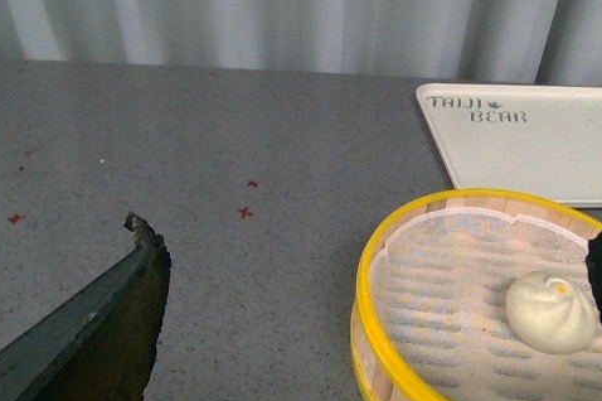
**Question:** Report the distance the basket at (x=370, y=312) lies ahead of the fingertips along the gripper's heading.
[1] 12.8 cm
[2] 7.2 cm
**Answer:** [1]

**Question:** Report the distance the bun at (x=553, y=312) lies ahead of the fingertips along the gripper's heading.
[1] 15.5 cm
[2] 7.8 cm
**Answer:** [1]

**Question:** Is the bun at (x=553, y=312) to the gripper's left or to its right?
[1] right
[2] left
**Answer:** [1]

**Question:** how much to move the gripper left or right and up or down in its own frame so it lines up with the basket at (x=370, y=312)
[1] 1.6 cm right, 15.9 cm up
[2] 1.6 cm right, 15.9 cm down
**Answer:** [2]

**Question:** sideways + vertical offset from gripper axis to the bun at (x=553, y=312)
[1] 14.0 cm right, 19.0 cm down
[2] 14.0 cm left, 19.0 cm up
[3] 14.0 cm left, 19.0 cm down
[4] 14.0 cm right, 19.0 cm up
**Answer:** [1]

